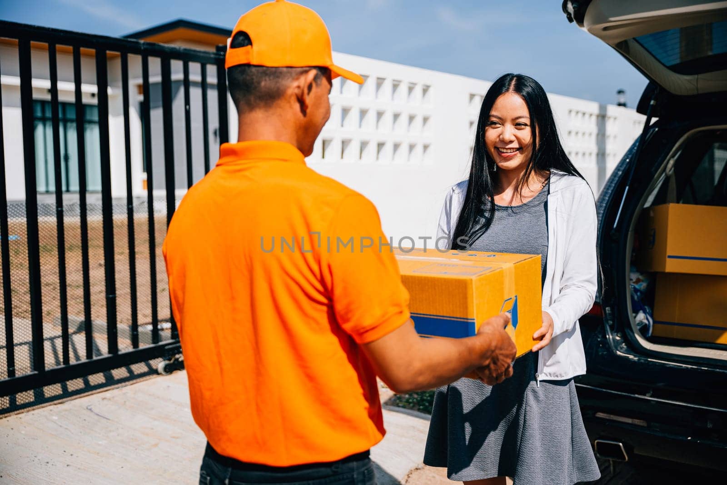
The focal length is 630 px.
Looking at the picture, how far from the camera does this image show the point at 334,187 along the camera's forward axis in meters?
1.17

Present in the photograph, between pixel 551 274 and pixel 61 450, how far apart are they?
103 inches

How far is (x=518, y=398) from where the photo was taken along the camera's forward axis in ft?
6.98

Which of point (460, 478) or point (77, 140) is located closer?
point (460, 478)

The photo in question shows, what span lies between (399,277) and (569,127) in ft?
37.0

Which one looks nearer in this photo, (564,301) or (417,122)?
(564,301)

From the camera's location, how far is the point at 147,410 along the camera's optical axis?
3754 mm

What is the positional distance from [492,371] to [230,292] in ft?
2.34

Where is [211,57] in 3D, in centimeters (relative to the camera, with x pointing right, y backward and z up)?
(-110, -456, 134)

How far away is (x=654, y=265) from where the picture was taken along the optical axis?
122 inches

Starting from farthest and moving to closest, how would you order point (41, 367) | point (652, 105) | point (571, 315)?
1. point (41, 367)
2. point (652, 105)
3. point (571, 315)

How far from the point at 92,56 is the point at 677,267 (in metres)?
14.3

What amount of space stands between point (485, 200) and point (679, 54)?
104cm

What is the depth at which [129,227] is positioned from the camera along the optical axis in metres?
4.22

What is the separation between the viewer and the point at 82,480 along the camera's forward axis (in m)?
2.92

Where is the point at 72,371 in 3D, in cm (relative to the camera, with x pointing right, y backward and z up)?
(-179, -386, -79)

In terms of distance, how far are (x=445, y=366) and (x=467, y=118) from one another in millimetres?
7867

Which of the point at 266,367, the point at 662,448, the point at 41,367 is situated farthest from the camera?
the point at 41,367

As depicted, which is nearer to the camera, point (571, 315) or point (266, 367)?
point (266, 367)

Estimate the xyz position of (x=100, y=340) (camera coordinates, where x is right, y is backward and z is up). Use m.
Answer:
(-2.16, -5.17, -0.80)

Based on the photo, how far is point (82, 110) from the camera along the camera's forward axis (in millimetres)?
3877

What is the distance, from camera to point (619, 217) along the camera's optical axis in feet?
9.50

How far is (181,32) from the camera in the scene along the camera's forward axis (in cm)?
1703
